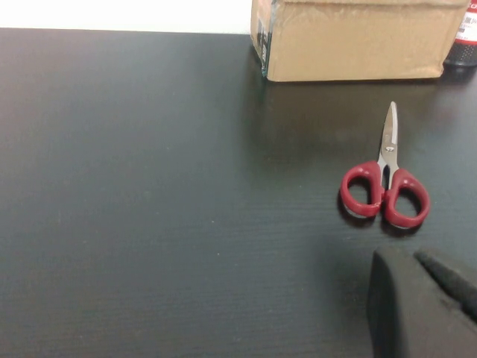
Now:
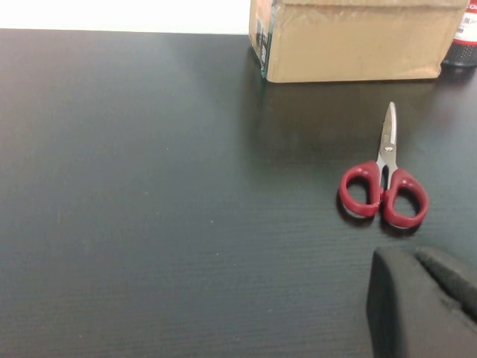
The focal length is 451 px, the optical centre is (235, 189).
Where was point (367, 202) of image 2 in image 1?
[368, 202]
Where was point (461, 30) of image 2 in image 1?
[462, 29]
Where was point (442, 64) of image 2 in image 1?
[444, 64]
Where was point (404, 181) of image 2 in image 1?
[405, 181]
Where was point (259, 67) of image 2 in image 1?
[260, 66]
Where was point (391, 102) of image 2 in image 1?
[392, 102]
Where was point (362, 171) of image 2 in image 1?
[363, 171]
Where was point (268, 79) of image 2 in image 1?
[269, 78]
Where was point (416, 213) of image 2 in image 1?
[417, 213]
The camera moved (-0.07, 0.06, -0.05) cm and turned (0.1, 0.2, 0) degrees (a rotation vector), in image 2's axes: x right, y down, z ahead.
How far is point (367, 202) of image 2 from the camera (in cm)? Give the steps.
In image 1: (368, 202)
Lens distortion: small
With the camera's turn undone = (368, 202) rotated by (-0.1, -0.2, 0) degrees = (366, 203)
Parallax in x = 366 − 367 = -1 px, too small to triangulate
Depth ≈ 34.2 cm
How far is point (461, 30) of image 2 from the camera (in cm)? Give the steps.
In image 1: (462, 29)
Lens distortion: small
With the camera's turn undone = (462, 29) rotated by (-0.1, -0.2, 0) degrees = (460, 30)
Parallax in x = 460 − 461 = -1 px, too small to triangulate
Depth ≈ 51.3 cm
